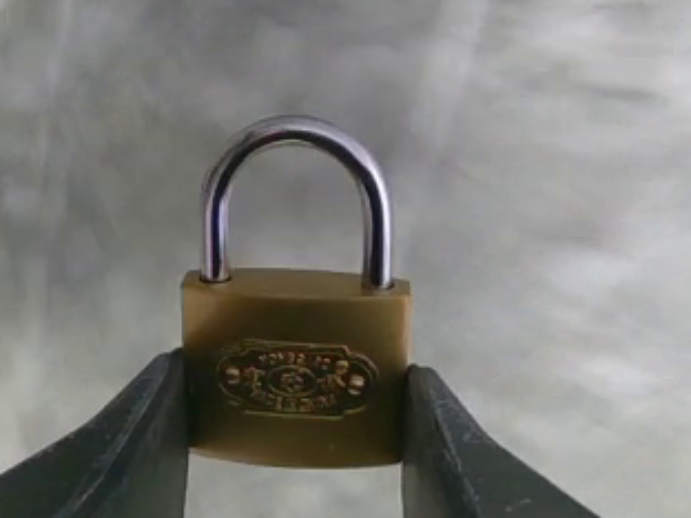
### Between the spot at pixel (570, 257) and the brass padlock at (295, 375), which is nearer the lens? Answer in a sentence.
It's the brass padlock at (295, 375).

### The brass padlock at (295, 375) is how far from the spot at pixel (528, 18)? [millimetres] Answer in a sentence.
I'd say 101 millimeters.

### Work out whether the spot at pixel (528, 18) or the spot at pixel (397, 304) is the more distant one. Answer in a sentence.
The spot at pixel (528, 18) is deeper.

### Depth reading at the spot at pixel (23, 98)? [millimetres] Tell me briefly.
Close to 157 millimeters.

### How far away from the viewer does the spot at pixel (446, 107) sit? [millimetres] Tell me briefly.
Approximately 192 millimeters.

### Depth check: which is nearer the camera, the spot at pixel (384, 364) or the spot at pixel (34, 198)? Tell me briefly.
Closer: the spot at pixel (384, 364)

